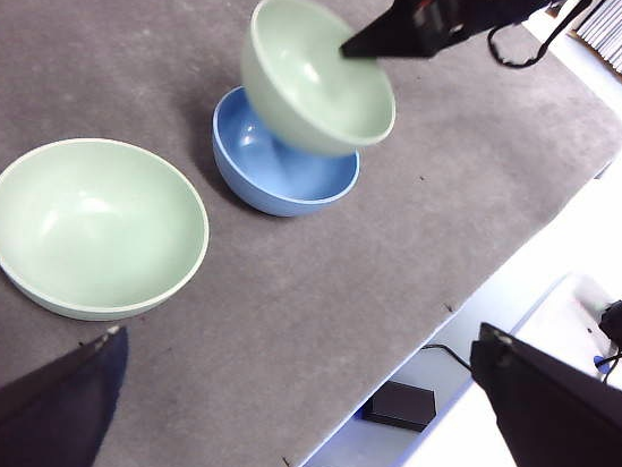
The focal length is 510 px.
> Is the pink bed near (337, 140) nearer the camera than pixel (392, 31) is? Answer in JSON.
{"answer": null}
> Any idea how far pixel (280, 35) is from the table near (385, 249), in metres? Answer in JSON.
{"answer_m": 0.222}
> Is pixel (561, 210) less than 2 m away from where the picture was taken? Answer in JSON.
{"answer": true}
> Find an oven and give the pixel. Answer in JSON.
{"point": null}
